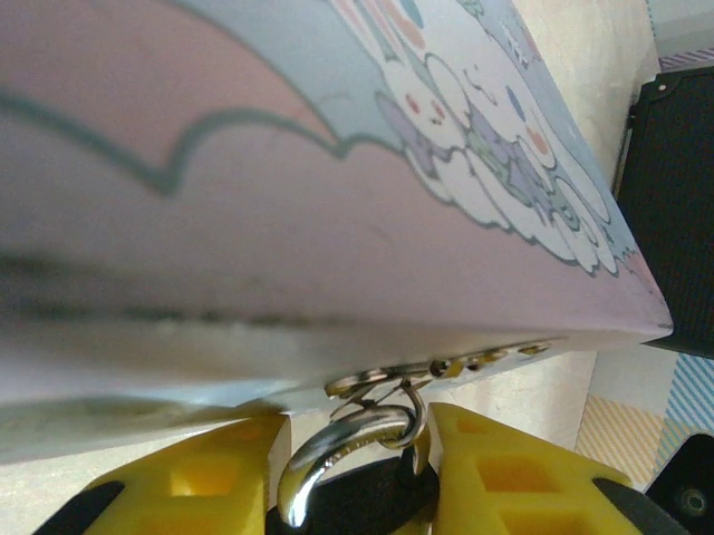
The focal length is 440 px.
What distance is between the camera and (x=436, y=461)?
72mm

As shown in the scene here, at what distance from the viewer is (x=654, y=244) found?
0.452m

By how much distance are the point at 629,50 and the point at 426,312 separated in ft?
1.871

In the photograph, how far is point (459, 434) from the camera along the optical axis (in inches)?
3.05

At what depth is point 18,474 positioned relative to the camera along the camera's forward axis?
4.84 inches

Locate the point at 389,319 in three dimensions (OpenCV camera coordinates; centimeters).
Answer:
(0.5, 0.6, 5.7)

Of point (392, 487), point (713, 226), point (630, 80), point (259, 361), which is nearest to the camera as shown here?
point (259, 361)

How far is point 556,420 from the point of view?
1.551 ft

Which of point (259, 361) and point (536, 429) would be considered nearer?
point (259, 361)

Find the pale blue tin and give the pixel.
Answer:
[335,167]

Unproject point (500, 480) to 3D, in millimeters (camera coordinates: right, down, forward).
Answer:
(24, 34, 70)

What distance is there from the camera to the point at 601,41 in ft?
1.351

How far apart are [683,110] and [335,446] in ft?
1.856

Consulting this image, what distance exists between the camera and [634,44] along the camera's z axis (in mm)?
486

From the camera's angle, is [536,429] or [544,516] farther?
[536,429]

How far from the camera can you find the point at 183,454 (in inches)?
2.80

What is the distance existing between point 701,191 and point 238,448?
0.529 metres

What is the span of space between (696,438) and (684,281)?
14.48 inches
